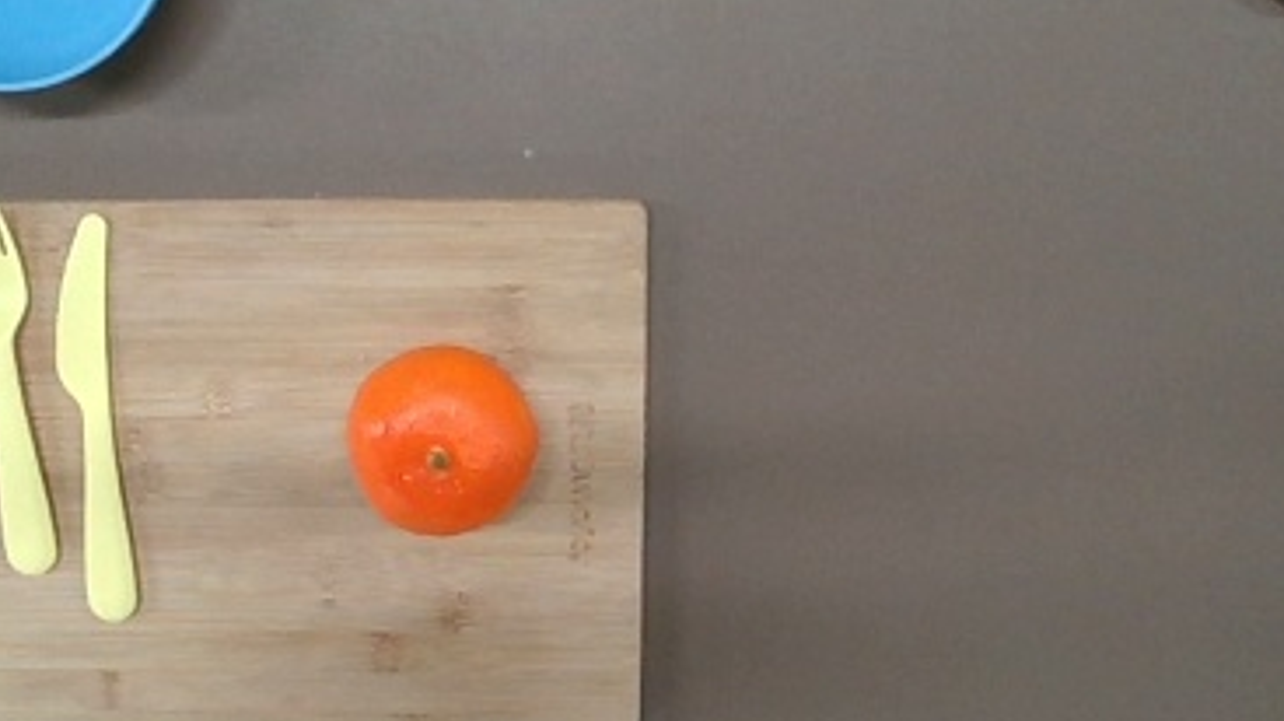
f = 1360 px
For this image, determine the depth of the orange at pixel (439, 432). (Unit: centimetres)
around 51.9 cm

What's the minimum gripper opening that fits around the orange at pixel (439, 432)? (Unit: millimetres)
around 71 mm

